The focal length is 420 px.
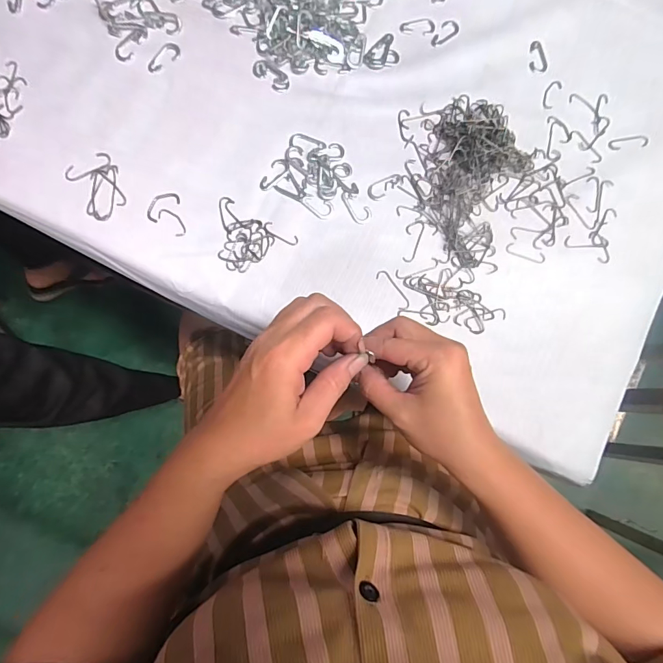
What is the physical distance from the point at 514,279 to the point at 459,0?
0.31 metres

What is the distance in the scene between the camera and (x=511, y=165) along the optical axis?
1.393 feet

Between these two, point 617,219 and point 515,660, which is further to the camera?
point 617,219

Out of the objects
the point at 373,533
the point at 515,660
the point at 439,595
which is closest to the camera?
the point at 515,660

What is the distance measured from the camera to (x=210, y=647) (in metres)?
0.21

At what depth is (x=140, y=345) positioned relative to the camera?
3.592 feet

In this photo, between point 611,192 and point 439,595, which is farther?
point 611,192

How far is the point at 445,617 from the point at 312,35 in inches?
19.68

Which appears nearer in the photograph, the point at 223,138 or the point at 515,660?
the point at 515,660

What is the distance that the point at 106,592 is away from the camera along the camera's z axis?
263mm

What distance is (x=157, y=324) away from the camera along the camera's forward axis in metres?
1.08

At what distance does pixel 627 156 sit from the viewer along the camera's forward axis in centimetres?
43.5

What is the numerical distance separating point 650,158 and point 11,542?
1.48 meters

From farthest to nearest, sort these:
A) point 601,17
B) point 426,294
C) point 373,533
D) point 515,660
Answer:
point 601,17
point 426,294
point 373,533
point 515,660

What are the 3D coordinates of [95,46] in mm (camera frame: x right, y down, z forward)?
(-233, -282, 420)

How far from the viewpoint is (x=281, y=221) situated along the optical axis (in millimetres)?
409

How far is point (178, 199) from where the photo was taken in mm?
405

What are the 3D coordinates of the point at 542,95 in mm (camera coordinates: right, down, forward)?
(220, -247, 444)

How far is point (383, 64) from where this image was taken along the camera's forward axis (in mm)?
438

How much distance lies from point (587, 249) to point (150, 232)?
0.42m

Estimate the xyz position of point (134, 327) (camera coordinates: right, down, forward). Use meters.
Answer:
(-0.506, -0.011, 1.093)

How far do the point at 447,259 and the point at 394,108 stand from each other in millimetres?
164

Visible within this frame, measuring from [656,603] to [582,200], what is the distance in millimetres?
344
